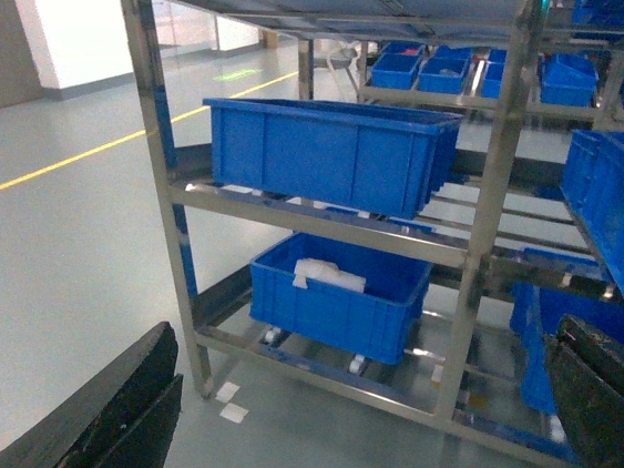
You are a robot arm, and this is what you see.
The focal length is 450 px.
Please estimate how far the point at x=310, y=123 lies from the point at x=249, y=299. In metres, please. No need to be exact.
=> Approximately 0.71 m.
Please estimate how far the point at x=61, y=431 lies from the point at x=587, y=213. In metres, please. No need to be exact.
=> Approximately 0.95 m.
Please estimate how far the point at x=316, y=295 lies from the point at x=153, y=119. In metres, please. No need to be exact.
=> Approximately 0.53 m.
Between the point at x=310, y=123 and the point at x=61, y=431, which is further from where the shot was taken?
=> It's the point at x=310, y=123.
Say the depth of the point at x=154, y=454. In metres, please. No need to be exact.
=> About 0.09 m.
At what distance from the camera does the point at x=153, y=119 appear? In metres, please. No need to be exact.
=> I'd say 0.88 m.
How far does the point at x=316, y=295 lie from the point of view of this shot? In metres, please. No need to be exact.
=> It's 1.07 m away.
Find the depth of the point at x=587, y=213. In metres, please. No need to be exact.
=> Maybe 0.83 m.
